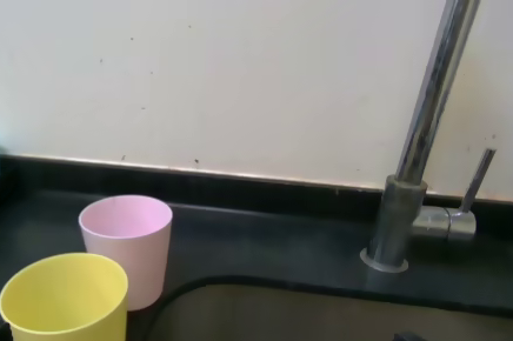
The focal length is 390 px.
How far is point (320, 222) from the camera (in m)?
0.488
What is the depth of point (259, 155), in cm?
48.6
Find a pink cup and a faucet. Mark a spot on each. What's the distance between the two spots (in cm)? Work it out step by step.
Pink cup: at (126, 221), depth ≈ 35.8 cm
Faucet: at (406, 219), depth ≈ 37.5 cm
Difference across the image ≈ 27.0 cm
Depth difference = 37.5 - 35.8 = 1.7 cm
Distance = sqrt(difference across the image^2 + depth difference^2) = sqrt(27.0^2 + 1.7^2) = 27.1 cm
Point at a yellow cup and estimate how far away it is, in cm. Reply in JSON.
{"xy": [62, 298], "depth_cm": 27.1}
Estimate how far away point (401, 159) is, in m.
0.377
